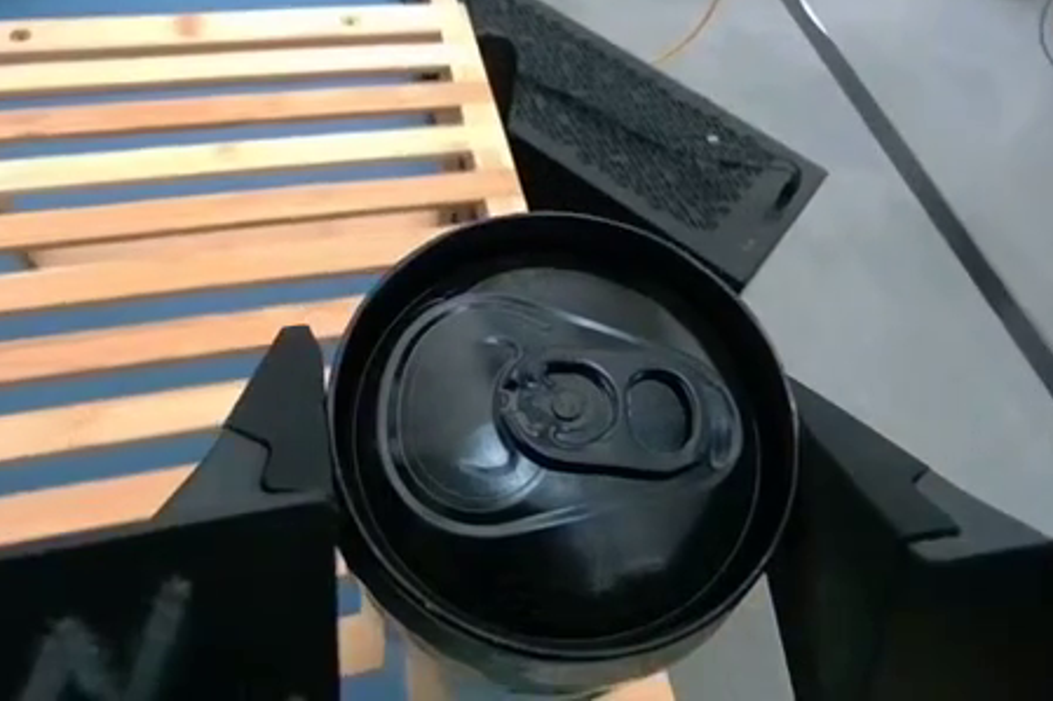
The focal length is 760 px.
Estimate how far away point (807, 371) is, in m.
1.499
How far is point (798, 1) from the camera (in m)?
2.251
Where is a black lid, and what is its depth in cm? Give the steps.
Pixel: (549, 470)
Opposite edges: (496, 258), (602, 645)
Apparent span = √((602 − 496)² + (645 − 258)²) = 401 px
True span ≈ 5.1 cm
Depth = focal length × true span ÷ apparent span = 760 × 5.1 ÷ 401 = 9.7 cm
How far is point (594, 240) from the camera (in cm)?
11.0
